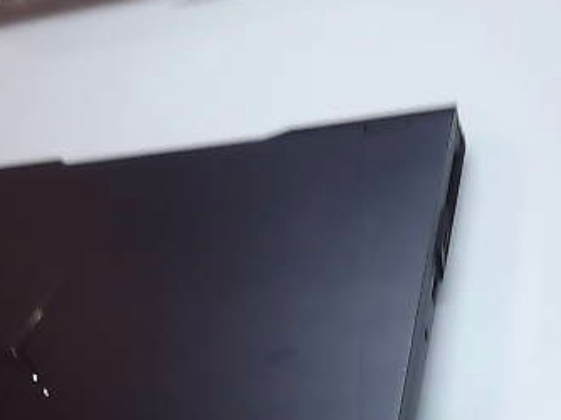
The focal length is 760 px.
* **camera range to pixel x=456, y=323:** 305 mm
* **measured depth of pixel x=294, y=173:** 395 mm
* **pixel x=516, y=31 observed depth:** 486 mm
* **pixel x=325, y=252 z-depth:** 337 mm
